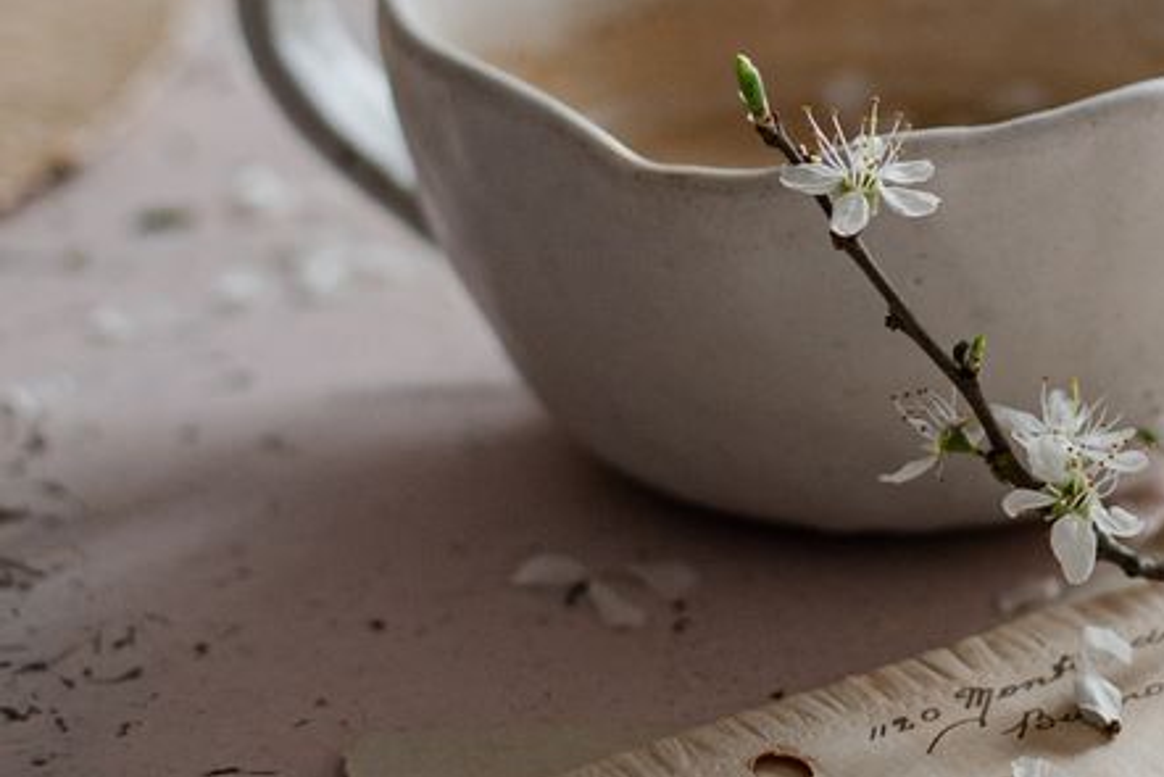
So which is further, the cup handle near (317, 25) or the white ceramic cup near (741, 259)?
the cup handle
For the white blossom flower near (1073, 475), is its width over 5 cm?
nope
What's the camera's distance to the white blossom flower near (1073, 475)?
0.454 m
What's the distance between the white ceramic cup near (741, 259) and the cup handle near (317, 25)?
0.110 m
